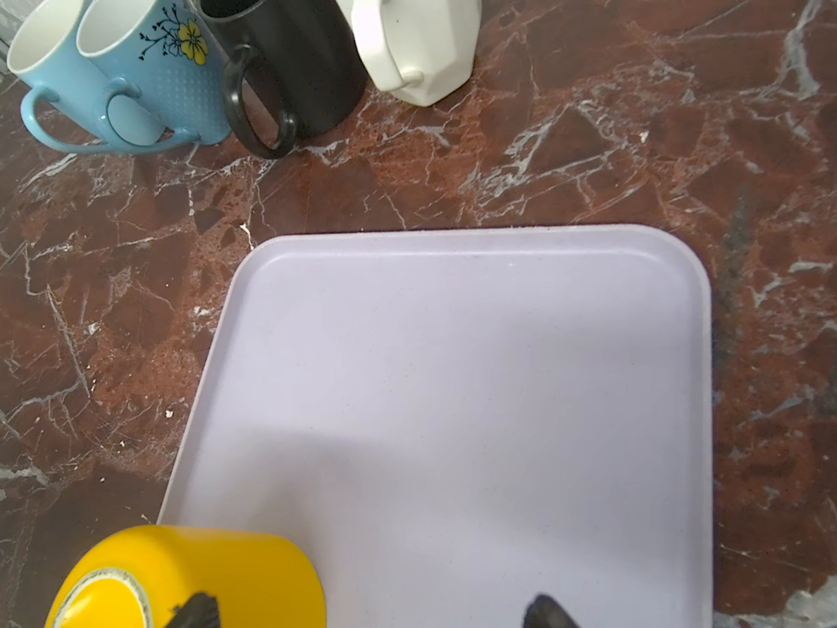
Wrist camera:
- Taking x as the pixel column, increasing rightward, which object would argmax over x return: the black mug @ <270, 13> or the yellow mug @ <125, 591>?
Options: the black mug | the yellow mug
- the black mug
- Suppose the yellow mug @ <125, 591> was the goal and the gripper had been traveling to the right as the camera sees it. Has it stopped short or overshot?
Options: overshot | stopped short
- overshot
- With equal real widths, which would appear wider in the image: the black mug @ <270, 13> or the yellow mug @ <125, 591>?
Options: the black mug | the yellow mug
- the yellow mug
